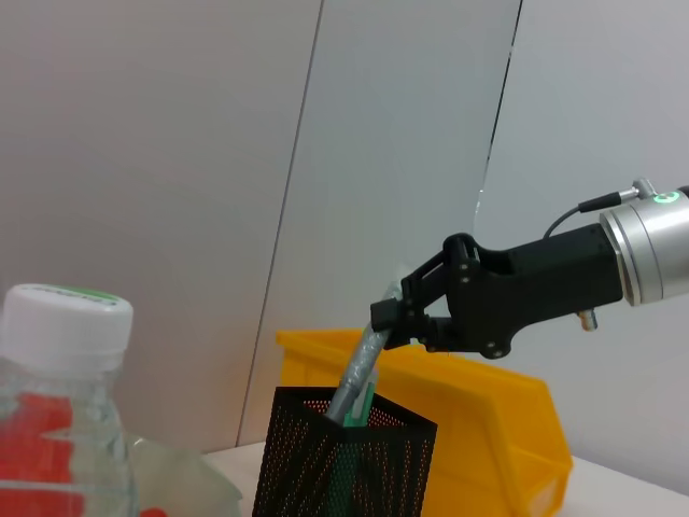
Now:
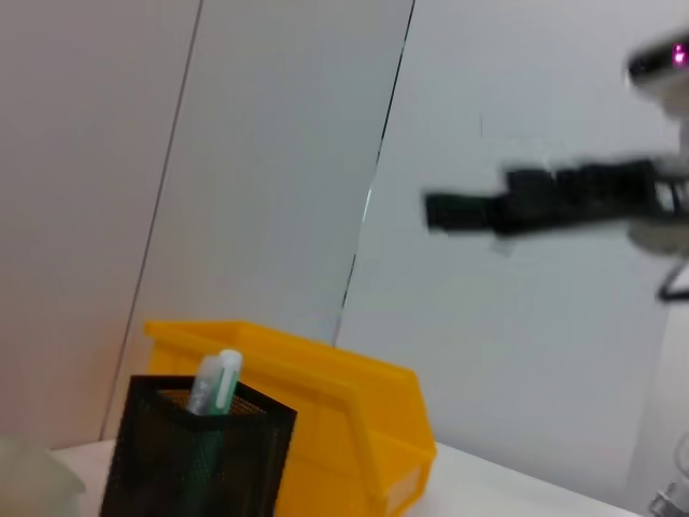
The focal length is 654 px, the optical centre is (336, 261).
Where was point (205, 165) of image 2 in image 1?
[326, 178]
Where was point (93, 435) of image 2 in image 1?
[230, 441]
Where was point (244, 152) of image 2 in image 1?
[362, 162]
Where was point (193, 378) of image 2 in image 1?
[333, 390]
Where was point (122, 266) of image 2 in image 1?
[253, 279]
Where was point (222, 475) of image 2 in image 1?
[368, 486]
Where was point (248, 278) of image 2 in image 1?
[367, 286]
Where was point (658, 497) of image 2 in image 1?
out of view
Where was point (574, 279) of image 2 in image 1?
out of view
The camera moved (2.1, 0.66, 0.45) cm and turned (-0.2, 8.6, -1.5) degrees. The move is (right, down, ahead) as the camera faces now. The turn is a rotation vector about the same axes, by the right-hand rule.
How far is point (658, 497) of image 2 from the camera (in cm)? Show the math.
In image 1: out of view, so can't triangulate
Estimated depth ≈ 180.8 cm
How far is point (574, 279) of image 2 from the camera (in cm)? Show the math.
In image 1: out of view, so can't triangulate
Estimated depth ≈ 82.0 cm
